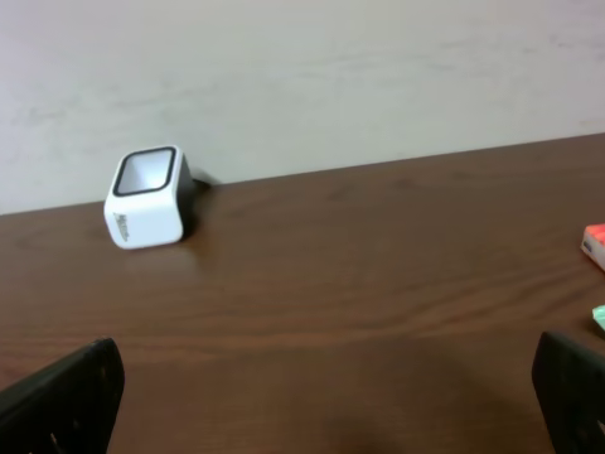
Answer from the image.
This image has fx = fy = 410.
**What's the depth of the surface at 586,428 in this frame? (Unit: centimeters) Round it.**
8 centimeters

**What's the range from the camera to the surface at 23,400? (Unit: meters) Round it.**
0.07 meters

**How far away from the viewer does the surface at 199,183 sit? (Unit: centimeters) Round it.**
64 centimeters

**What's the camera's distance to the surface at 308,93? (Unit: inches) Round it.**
22 inches

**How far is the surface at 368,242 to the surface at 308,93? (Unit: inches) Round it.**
10 inches

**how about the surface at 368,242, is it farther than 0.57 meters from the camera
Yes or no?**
no

